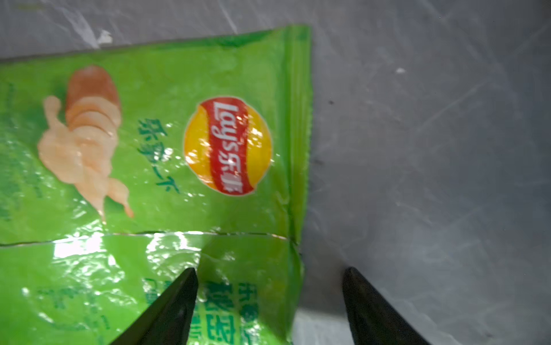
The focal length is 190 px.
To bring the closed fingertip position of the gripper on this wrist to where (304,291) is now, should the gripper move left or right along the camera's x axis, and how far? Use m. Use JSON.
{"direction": "right", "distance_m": 0.019}

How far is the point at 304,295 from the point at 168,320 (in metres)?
0.063

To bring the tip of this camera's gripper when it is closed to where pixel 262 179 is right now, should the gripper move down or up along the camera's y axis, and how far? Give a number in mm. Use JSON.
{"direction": "up", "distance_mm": 45}

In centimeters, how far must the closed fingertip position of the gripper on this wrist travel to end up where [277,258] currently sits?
1.0

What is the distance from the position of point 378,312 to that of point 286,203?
4.9cm

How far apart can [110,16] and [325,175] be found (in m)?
0.120

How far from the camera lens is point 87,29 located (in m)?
0.091

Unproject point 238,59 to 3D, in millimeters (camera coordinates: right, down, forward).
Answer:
(-13, -43, 83)

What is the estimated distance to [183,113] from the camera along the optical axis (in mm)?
86

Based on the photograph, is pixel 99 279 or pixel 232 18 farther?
pixel 99 279

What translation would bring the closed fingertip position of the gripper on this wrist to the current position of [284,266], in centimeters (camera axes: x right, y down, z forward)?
(0.9, -0.5, 0.1)

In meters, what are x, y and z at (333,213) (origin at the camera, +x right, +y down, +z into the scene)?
(0.031, 0.021, 0.092)

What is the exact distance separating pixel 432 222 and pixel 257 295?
8.9cm

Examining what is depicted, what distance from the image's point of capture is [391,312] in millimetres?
66

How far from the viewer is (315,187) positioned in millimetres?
91

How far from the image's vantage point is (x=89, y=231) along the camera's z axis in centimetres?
9.9

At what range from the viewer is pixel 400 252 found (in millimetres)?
91

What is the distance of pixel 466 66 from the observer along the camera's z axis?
0.251 ft

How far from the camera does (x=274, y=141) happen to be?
0.087 meters

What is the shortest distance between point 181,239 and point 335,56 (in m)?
0.108

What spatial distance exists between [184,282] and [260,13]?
0.111 metres

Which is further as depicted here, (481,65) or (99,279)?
(99,279)

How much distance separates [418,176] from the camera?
8.5 cm

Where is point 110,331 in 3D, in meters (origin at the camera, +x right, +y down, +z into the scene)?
(-0.090, 0.087, 0.109)
